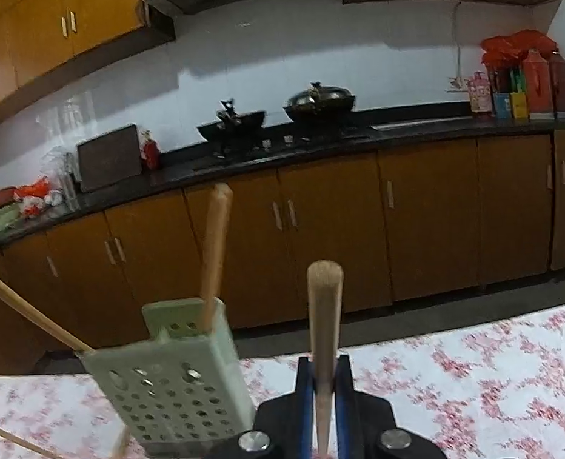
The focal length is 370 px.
<question>How far away from the viewer does the spot at pixel (23,243) sit in cm? Roughly is fine. Say it as you would aloud.</question>
<answer>One hundred fifty-five centimetres</answer>
<question>How far away from the viewer does the spot at pixel (291,23) sit in cm? Roughly is fine. Say it as you would aloud.</question>
<answer>One hundred seventy-three centimetres</answer>
<question>How far away from the viewer does the spot at pixel (79,353) sit in cm? Roughly is fine. Say it as you would aloud.</question>
<answer>Twenty-seven centimetres</answer>
<question>How far away from the viewer does the spot at pixel (187,118) sit in cm? Roughly is fine. Say it as you would aloud.</question>
<answer>One hundred ninety-one centimetres</answer>
<question>How far away from the viewer does the spot at pixel (424,148) sit in cm? Roughly is fine. Say it as you would aloud.</question>
<answer>One hundred thirty-three centimetres</answer>
